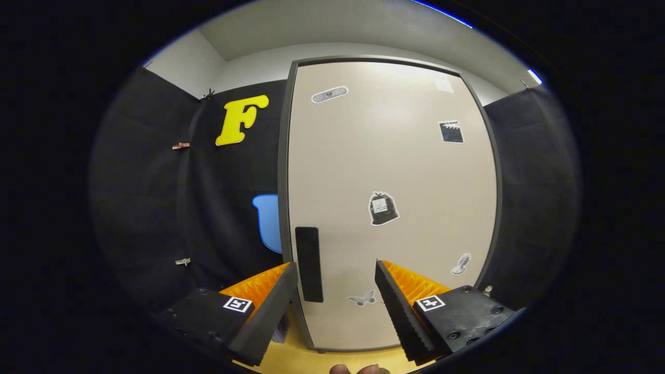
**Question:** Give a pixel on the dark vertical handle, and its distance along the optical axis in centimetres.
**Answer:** (309, 264), 24.1 cm

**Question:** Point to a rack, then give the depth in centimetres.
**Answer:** No rack in this image.

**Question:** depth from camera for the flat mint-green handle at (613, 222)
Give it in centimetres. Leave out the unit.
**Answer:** Not in the image.

